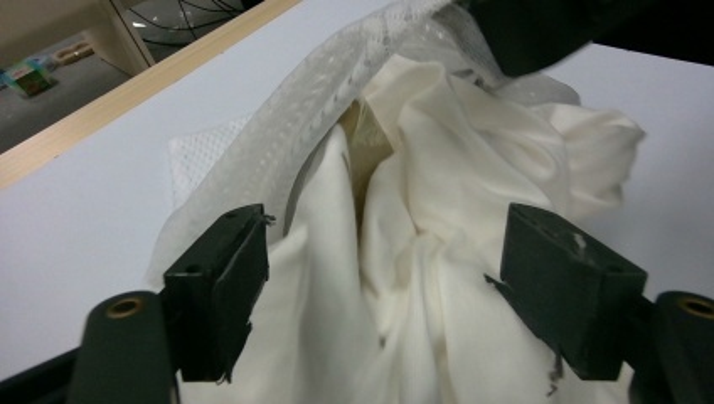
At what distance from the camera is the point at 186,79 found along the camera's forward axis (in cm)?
39.1

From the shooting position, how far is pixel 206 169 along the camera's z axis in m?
0.31

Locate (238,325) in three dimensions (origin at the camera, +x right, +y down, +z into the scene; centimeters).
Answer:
(-2.4, 2.5, 7.4)

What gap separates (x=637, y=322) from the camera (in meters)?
0.06

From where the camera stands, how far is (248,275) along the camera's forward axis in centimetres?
7.9

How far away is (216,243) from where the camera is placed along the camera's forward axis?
3.01 inches

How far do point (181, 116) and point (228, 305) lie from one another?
33.4cm

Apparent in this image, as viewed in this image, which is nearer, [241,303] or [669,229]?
[241,303]

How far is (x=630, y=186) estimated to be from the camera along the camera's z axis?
0.860 ft

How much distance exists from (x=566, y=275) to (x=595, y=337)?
0.041 ft

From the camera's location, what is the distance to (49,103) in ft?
4.92

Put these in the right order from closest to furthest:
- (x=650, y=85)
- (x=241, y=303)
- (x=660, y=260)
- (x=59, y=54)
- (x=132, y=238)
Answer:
1. (x=241, y=303)
2. (x=660, y=260)
3. (x=132, y=238)
4. (x=650, y=85)
5. (x=59, y=54)

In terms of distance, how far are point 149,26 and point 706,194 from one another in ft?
6.89

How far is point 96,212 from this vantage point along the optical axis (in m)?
0.28

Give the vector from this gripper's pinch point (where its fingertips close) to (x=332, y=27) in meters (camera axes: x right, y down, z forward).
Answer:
(-0.039, -0.217, 0.323)

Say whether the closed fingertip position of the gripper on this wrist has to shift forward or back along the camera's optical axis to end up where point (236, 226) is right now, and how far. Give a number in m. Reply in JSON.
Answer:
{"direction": "back", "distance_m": 0.031}

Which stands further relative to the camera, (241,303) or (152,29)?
(152,29)

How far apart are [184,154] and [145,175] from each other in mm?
36

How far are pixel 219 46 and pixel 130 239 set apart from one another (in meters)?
0.29

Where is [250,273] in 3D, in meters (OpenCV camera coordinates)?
(-0.024, 0.016, 0.081)

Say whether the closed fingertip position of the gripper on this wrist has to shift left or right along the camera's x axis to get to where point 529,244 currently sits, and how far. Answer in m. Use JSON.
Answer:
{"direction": "right", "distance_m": 0.030}

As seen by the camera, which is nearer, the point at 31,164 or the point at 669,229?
the point at 669,229

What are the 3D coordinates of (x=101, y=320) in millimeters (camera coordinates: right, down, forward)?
(-42, 20, 60)

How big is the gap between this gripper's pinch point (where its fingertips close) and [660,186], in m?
0.26

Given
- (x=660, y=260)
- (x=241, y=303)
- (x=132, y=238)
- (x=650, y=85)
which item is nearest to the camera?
(x=241, y=303)

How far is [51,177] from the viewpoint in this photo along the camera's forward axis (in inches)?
12.37

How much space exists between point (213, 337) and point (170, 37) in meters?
1.94
